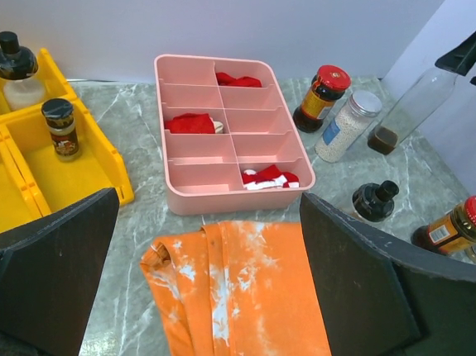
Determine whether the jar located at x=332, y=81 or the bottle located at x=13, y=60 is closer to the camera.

Closer: the bottle

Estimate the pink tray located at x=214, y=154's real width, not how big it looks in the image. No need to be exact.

Maybe 9 in.

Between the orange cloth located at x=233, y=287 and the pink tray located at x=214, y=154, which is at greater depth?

It would be the pink tray.

